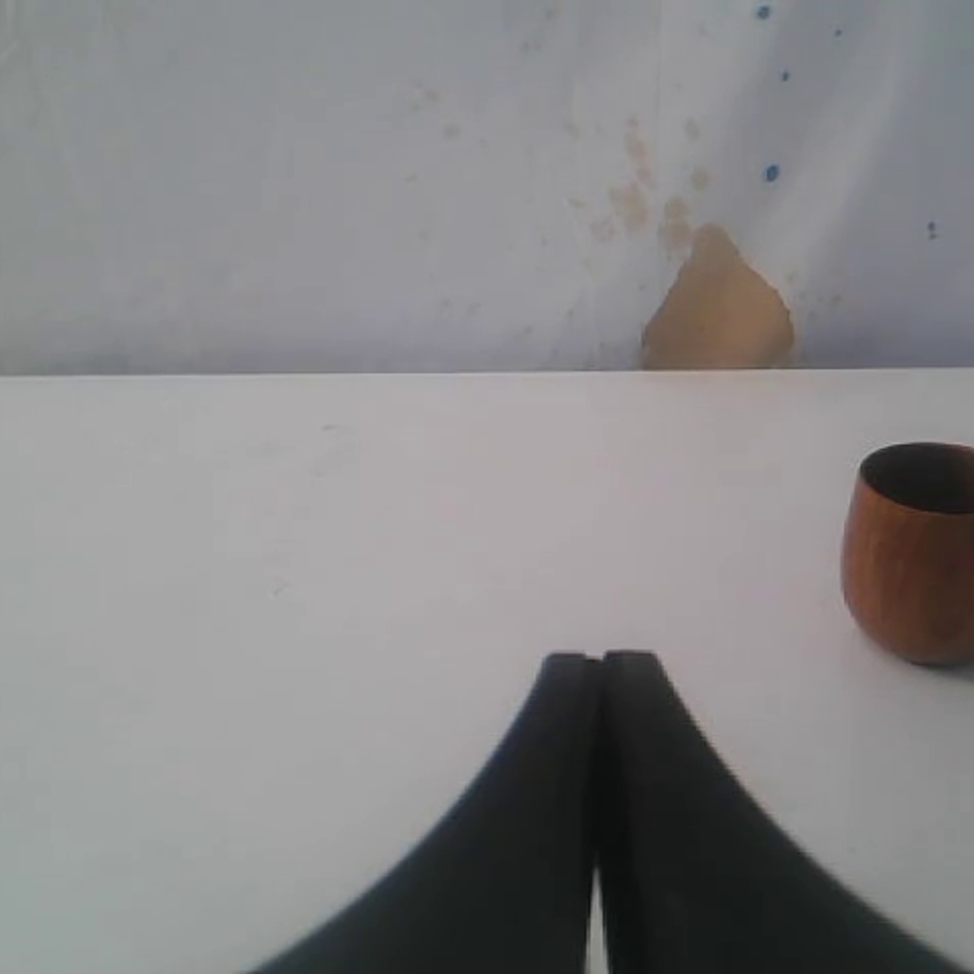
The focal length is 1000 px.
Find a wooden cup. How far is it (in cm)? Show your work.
Pixel: (934, 552)
Edges: (924, 664), (946, 446)
Span in the image = sqrt((946 - 924)**2 + (664 - 446)**2) = 219 px
True span ~ 9.2 cm
Depth = focal length * true span / span in the image = 1000 * 9.2 / 219 = 42.0 cm
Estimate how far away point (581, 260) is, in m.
0.679
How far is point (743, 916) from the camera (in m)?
0.066
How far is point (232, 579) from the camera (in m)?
0.496
